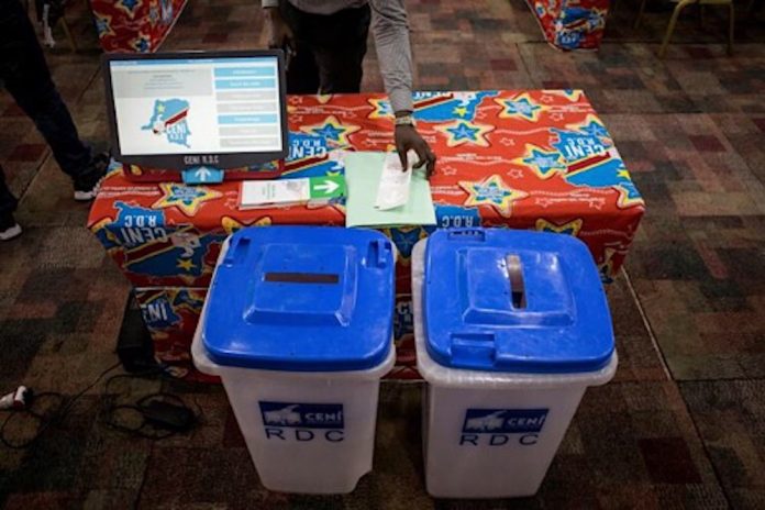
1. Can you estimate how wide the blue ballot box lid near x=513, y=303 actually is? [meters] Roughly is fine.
about 0.4 m
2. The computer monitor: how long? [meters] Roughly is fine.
about 0.4 m
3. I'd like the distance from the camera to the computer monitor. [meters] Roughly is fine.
about 2.0 m
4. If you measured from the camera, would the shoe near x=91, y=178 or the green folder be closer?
the green folder
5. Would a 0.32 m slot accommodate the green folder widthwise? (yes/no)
yes
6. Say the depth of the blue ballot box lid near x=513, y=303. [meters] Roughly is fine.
about 1.7 m
